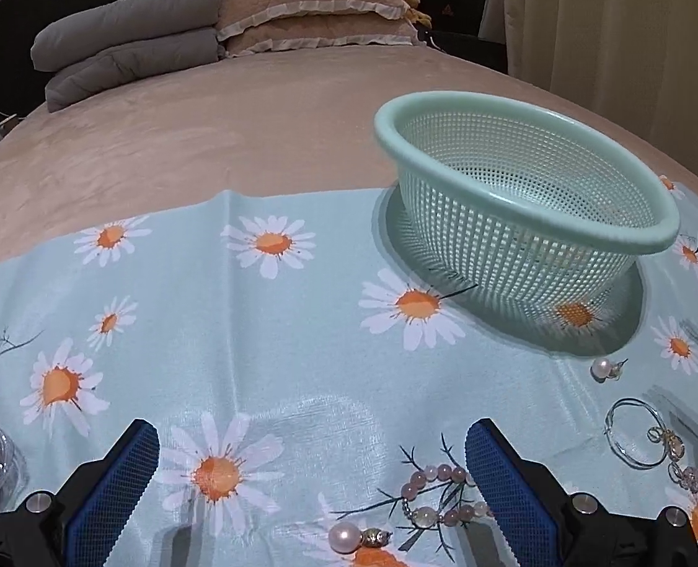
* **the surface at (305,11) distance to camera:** 1041 mm
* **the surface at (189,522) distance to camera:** 116 mm
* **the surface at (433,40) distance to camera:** 1335 mm
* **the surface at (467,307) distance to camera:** 204 mm
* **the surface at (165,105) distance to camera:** 567 mm
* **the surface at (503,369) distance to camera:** 177 mm
